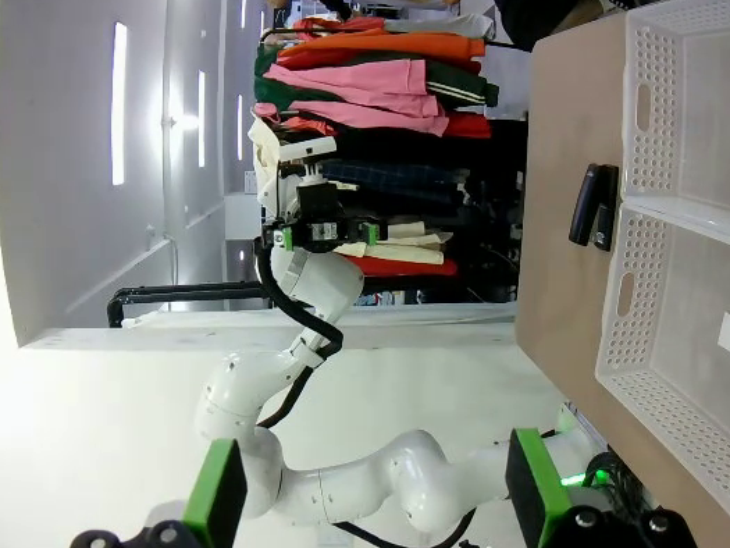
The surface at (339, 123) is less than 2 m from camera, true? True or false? True
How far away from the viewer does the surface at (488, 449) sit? 0.91 m
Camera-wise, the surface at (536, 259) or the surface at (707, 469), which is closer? The surface at (707, 469)
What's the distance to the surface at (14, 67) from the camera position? 1.58 m
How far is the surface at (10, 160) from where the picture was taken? 1.65 m
